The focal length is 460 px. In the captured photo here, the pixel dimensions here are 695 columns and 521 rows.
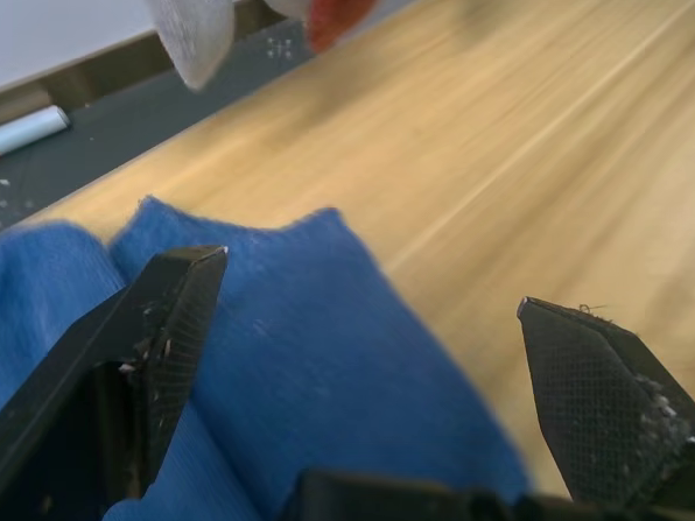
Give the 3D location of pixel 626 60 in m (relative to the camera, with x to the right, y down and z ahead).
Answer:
(0.137, -0.098, 0.222)

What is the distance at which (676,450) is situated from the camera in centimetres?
6.1

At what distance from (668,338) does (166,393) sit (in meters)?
0.162

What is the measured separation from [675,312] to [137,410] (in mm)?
173

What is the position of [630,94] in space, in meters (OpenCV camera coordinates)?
(0.132, -0.077, 0.210)

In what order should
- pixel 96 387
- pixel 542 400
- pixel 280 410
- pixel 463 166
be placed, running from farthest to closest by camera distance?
1. pixel 463 166
2. pixel 280 410
3. pixel 542 400
4. pixel 96 387

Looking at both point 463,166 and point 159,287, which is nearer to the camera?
point 159,287

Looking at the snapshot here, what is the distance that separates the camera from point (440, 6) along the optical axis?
0.818 ft

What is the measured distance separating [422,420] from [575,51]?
0.199 m

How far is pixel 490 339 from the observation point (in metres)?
0.158

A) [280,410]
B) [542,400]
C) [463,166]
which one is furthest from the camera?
[463,166]

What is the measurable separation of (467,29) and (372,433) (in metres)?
0.208

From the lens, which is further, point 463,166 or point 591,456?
point 463,166

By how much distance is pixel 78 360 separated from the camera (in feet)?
0.200

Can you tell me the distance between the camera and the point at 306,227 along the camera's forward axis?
17.3 cm

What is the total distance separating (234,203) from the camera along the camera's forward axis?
0.614ft

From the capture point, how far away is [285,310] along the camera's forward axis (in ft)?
0.504

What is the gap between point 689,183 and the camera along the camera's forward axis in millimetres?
184

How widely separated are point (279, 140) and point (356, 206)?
5.0cm

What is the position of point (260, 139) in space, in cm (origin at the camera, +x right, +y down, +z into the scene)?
(-3.9, -5.5, 20.6)

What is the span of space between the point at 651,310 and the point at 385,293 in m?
0.094

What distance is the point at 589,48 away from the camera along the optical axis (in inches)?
8.95

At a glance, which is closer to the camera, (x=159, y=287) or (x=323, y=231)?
(x=159, y=287)
